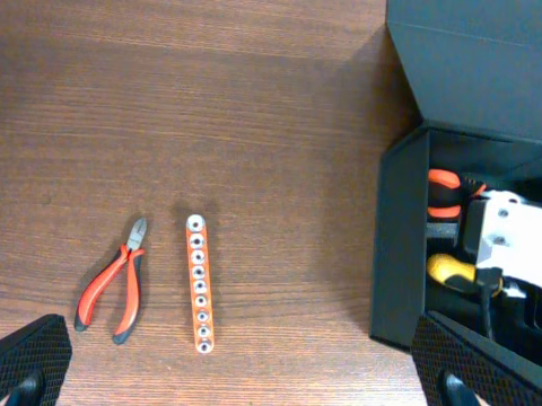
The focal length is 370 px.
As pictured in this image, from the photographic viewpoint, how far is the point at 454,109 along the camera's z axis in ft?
1.089

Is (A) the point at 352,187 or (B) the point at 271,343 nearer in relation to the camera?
(B) the point at 271,343

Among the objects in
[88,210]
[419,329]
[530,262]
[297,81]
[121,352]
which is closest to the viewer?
[419,329]

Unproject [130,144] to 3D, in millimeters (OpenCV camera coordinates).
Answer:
(-139, -57, 353)

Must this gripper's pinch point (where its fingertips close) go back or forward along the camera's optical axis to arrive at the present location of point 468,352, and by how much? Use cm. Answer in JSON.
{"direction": "back", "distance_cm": 1.8}

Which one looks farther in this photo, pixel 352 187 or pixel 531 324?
pixel 352 187

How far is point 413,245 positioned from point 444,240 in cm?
9.1

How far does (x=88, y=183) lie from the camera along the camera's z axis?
0.338 meters

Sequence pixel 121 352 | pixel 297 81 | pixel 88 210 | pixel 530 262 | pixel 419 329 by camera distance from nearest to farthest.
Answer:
pixel 419 329 < pixel 530 262 < pixel 121 352 < pixel 88 210 < pixel 297 81

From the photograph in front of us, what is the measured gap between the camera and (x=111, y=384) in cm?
30.4

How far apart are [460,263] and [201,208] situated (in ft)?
0.803

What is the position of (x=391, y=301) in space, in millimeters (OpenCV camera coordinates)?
(103, 85, 322)

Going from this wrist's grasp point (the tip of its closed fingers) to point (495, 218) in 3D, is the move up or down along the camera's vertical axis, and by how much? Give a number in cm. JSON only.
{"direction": "up", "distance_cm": 2.2}

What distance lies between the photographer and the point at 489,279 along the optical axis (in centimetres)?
29.8

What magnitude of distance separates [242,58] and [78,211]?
230 mm

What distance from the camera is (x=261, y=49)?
39.8cm

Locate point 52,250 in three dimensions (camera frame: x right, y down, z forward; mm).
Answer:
(-200, 44, 320)

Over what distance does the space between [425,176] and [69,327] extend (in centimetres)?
33.1

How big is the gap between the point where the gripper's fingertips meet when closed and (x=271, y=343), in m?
0.256

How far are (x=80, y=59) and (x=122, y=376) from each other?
313 millimetres

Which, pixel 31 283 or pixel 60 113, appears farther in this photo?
pixel 60 113

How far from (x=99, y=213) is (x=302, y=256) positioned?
0.196 meters

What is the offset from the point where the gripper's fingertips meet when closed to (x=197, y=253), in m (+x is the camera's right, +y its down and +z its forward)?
(-0.058, 0.011, 0.227)

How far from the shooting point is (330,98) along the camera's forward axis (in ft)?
1.302

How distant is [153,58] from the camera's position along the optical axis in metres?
0.376

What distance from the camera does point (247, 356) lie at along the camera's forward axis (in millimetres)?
327

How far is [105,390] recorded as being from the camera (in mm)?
302
